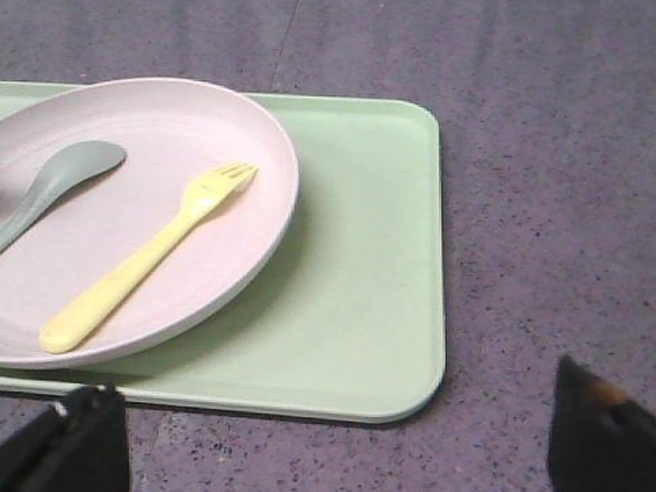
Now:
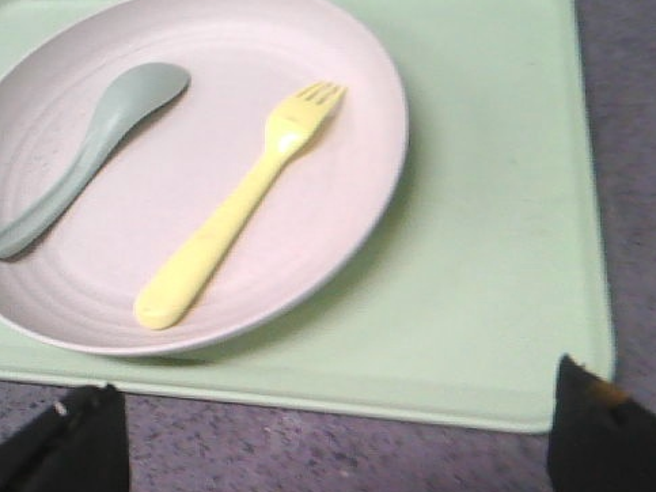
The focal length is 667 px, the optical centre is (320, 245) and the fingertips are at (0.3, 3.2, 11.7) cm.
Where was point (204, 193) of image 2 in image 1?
[121, 245]
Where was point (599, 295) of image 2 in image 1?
[439, 330]
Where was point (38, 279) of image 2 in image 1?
out of view
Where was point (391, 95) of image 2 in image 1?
[290, 174]
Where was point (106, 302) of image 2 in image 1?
[17, 332]
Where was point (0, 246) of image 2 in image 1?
out of view
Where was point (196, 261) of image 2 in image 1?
[100, 299]
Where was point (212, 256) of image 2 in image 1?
[116, 295]
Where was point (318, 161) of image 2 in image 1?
[224, 223]
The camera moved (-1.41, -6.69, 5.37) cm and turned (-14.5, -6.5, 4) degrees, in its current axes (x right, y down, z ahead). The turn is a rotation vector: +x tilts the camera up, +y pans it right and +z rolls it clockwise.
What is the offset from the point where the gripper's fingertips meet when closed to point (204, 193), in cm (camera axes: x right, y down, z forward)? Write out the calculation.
Same point in image 1: (121, 245)
Lens distortion: small
With the camera's turn undone = (121, 245) rotated by (14.5, 6.5, -4) degrees = (191, 86)
Shift in y = 86 - 193 = -107 px
Pixels from centre = 86 - 245 = -159 px
Depth = (focal length × move down - pixels from centre × move ahead) / shift = (667 × (-6.69) - (-159) × 5.37) / (-107) = (-4462.23 - (-853.83)) / (-107) = -3608.4 / (-107) = 33.7 cm
Right of the camera = (x - centre x) × depth / focal length = (204 - 320) × 33.7 / 667 = -5.9 cm
Down from the camera = (y - centre y) × depth / focal length = (193 - 245) × 33.7 / 667 = -2.6 cm
Offset = (right, down, depth) - fingertips = (-5.9, -2.6, 33.7) - (0.3, 3.2, 11.7) = (-6.2, -5.8, 22.0) cm
Between the fingers? no
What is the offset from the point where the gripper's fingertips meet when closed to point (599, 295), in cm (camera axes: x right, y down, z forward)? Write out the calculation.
Same point in image 1: (439, 330)
Lens distortion: small
With the camera's turn undone = (439, 330) rotated by (14.5, 6.5, -4) degrees = (519, 149)
Shift in y = 149 - 295 = -146 px
Pixels from centre = 149 - 245 = -96 px
Depth = (focal length × move down - pixels from centre × move ahead) / shift = (667 × (-6.69) - (-96) × 5.37) / (-146) = (-4462.23 - (-515.52)) / (-146) = -3946.71 / (-146) = 27.0 cm
Right of the camera = (x - centre x) × depth / focal length = (599 - 320) × 27.0 / 667 = 11.3 cm
Down from the camera = (y - centre y) × depth / focal length = (295 - 245) × 27.0 / 667 = 2.0 cm
Offset = (right, down, depth) - fingertips = (11.3, 2.0, 27.0) - (0.3, 3.2, 11.7) = (11.0, -1.2, 15.3) cm
Between the fingers? no
